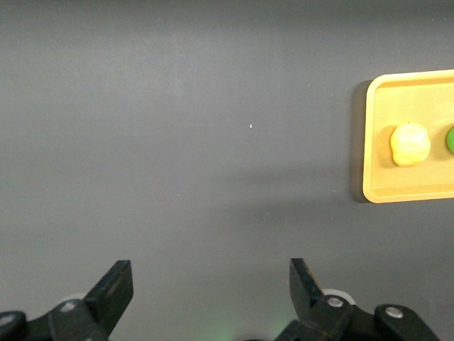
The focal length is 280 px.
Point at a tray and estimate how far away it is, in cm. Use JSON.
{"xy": [418, 97], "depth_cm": 56.3}
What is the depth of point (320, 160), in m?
0.60
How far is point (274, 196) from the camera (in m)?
0.62
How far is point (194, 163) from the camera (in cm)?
59.9
